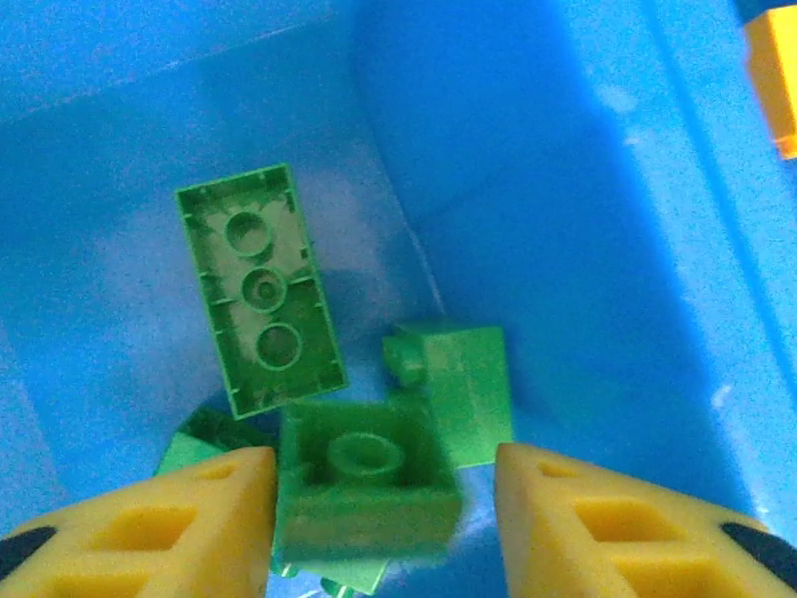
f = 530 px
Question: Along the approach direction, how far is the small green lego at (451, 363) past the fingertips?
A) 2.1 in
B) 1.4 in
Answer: B

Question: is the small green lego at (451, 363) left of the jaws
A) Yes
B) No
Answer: B

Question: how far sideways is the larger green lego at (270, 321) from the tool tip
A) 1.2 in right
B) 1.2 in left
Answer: B

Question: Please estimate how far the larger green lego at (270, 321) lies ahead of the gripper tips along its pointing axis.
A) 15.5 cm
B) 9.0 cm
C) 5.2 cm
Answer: C

